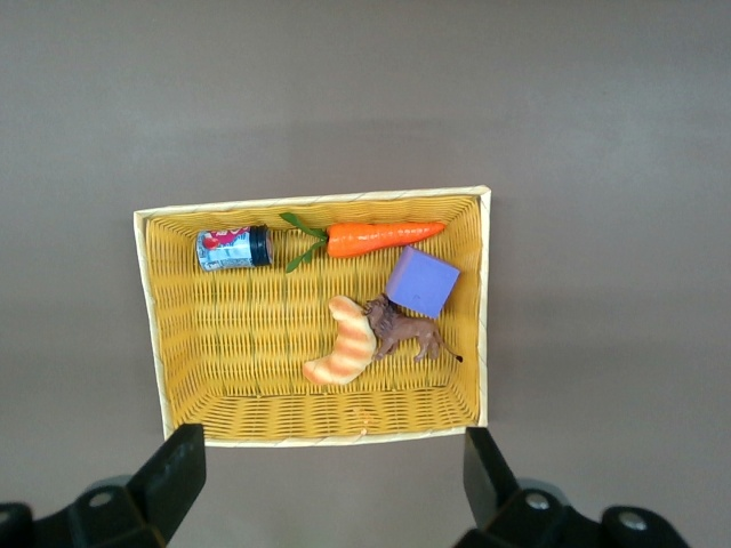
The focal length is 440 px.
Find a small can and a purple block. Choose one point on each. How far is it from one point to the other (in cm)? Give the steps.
Small can: at (240, 248), depth ≈ 49.4 cm
Purple block: at (423, 280), depth ≈ 49.5 cm
Difference in the image plane ≈ 20.7 cm
Depth difference = 49.5 − 49.4 = 0.1 cm
Straight-line distance = √(difference in the image plane² + depth difference²) = √(20.7² + 0.1²) = 20.7 cm
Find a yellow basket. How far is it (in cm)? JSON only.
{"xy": [234, 333], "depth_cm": 56.3}
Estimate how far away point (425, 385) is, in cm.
57.6
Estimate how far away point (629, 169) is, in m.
0.539
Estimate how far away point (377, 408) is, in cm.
55.8
